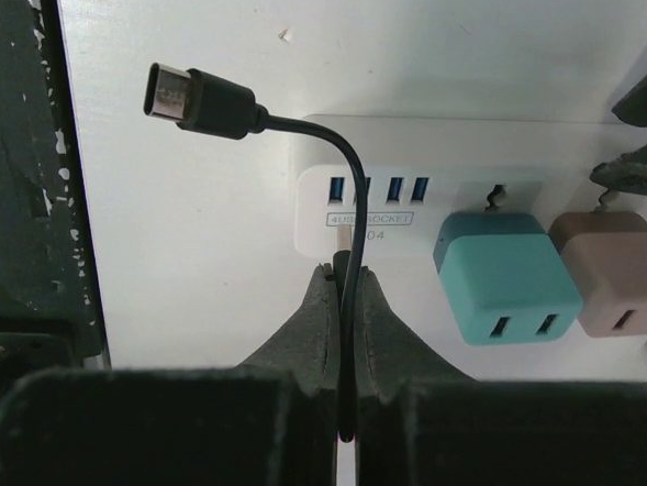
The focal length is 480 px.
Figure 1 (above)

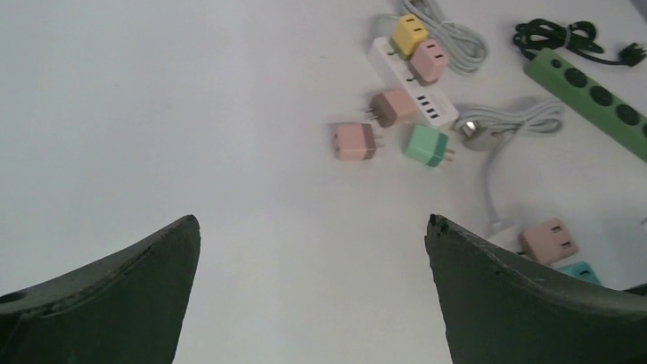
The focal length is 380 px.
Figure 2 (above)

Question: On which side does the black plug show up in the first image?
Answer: Left.

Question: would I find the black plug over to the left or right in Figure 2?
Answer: Right.

